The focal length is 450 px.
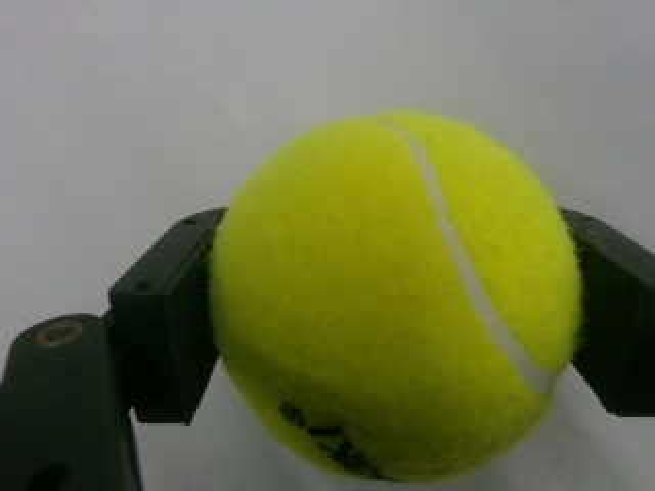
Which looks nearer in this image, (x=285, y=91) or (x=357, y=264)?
(x=357, y=264)

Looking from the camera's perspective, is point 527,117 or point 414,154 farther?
point 527,117

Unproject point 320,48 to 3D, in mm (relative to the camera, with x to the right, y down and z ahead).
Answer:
(-2, -59, 133)

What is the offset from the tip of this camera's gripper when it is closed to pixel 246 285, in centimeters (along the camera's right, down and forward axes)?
(-2.8, 0.0, -3.8)

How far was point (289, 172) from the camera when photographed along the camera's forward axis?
75 mm

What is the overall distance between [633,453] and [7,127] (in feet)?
0.671

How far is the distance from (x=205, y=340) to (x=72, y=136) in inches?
3.68

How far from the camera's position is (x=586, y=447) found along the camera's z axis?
114 millimetres

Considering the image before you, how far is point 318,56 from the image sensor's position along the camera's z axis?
133 mm

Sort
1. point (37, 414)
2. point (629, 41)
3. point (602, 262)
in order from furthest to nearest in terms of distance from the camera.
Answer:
point (629, 41) → point (602, 262) → point (37, 414)

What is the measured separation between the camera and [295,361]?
0.068 m

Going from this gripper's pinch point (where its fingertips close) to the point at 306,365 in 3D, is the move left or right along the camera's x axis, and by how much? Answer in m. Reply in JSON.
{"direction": "left", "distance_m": 0.018}

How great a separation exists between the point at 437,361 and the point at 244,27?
0.118 meters

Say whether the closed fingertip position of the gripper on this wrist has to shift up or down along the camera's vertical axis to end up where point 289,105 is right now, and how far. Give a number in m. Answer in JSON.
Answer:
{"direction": "up", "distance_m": 0.048}

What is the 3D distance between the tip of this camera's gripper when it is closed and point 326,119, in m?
0.050

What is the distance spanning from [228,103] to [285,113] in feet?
0.059

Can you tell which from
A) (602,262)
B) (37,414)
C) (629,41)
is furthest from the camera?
(629,41)

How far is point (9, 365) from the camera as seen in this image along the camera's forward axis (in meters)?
0.065

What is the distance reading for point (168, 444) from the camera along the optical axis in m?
0.128

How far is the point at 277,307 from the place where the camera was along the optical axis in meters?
0.069

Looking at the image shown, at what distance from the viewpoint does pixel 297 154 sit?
0.252 feet

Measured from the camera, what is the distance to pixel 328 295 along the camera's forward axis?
6.6 centimetres

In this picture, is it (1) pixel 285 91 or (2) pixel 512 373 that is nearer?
(2) pixel 512 373

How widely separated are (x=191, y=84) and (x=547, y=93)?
0.105 m

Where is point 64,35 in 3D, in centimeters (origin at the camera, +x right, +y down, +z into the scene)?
(-8.2, -6.6, 14.4)

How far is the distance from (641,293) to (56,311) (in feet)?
0.485

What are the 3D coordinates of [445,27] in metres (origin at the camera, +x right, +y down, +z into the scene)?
(0.035, -0.064, 0.129)
